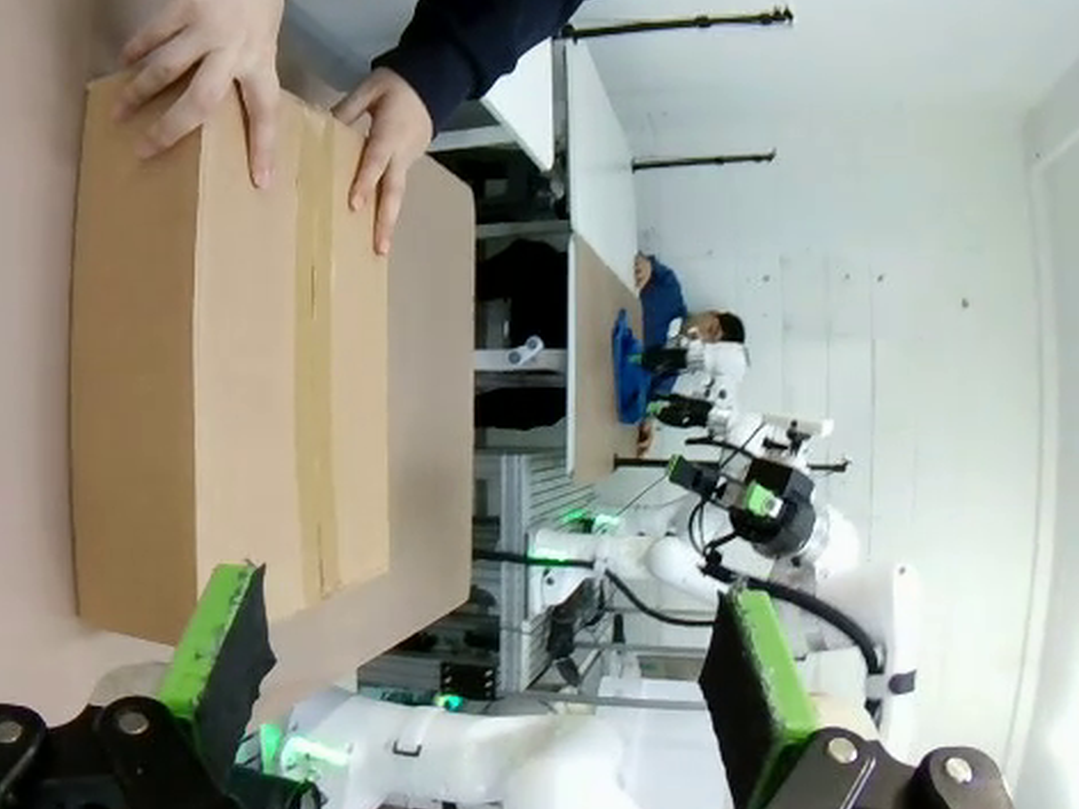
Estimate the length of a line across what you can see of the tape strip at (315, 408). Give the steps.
Real size ~ 33.7 cm
Edges: (311, 113), (319, 596)
Size in the image = sqrt((319 - 311)**2 + (596 - 113)**2) = 483 px
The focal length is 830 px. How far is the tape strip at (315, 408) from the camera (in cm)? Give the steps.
Distance from the camera = focal length * real size / size in the image = 830 * 33.7 / 483 = 57.9 cm
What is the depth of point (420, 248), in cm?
100.5
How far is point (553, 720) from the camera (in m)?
0.908
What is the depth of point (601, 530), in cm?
233.3
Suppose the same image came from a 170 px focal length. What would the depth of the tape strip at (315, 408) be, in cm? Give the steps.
Distance from the camera = focal length * real size / size in the image = 170 * 33.7 / 483 = 11.9 cm
